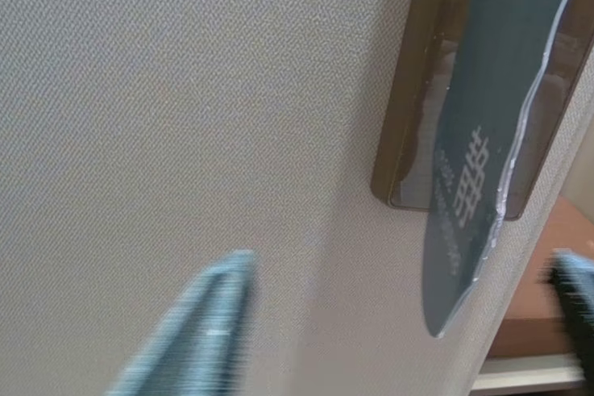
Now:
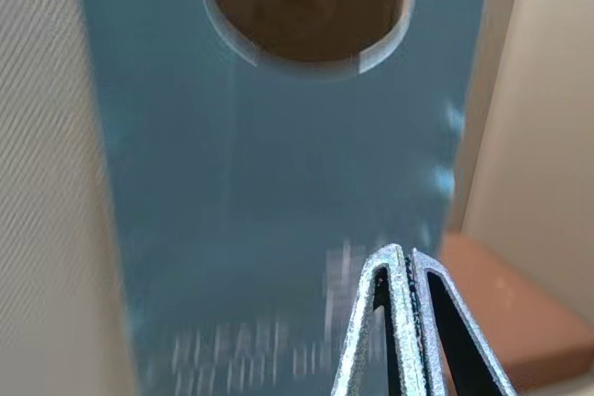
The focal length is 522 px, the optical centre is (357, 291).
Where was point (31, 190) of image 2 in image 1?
[330, 45]
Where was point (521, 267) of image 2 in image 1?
out of view
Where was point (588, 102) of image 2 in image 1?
out of view
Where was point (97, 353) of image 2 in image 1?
[335, 187]
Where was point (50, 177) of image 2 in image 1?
[345, 37]
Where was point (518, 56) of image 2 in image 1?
out of view
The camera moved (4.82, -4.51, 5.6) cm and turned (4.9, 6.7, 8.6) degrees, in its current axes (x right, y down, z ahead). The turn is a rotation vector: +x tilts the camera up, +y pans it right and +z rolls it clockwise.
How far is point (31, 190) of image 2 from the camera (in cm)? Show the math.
Same point in image 1: (330, 45)
Lens distortion: small
With the camera's turn undone = (330, 45) rotated by (-4.9, -6.7, -8.6) degrees = (238, 105)
Parallax in x = 238 - 31 = 207 px
Pixels from centre = 238 - 357 = -119 px
Depth = (focal length · move right - pixels from centre · move ahead) / parallax = (522 · 4.82 - (-119) · 5.6) / 207 = (2516.04 - (-666.4)) / 207 = 3182.44 / 207 = 15.4 cm
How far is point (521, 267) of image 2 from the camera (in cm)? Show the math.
Same point in image 1: out of view, so can't triangulate
Depth by eye ≈ 103.7 cm
